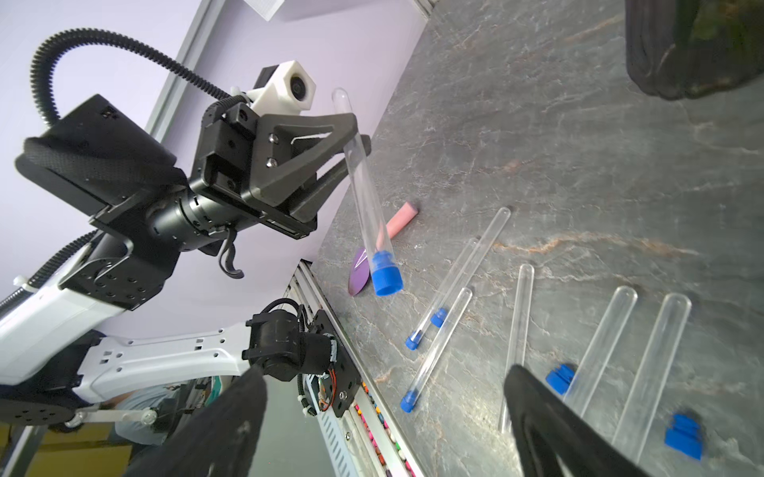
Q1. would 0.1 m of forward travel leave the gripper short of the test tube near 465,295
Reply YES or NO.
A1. YES.

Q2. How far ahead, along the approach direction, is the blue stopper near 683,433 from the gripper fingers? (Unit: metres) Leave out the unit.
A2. 0.040

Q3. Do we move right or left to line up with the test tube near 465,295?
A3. right

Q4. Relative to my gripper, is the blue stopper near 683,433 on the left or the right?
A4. right

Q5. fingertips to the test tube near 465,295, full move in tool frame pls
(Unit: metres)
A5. right: 0.097 / down: 0.122 / forward: 0.197

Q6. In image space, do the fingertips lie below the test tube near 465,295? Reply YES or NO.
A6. YES.

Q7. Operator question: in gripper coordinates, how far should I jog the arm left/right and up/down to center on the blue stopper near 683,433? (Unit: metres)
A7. right: 0.193 / down: 0.099

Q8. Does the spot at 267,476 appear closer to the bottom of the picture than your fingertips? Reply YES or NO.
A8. YES.

